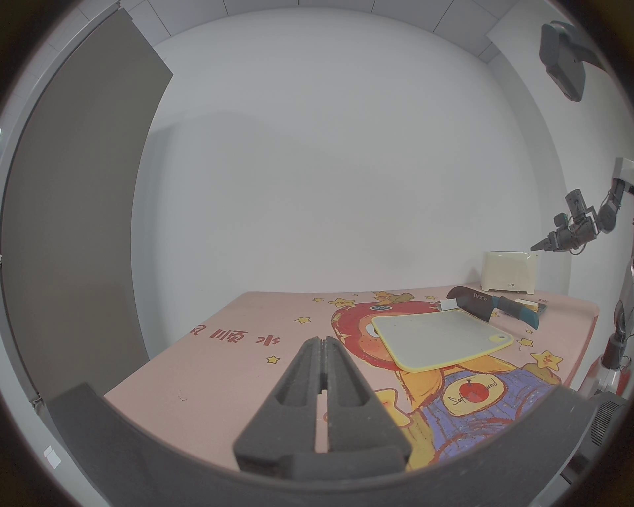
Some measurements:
Prompt: How far away from the viewer does pixel column 326, row 333 sit?
Response: About 12.6 inches

Prompt: I'd like the distance from the camera to pixel column 210, row 244.
Response: About 23.9 inches

Prompt: Depth ordering question: pixel column 237, row 386 in front of pixel column 202, row 190 relative to the camera? Reply YES or NO.
Response: YES

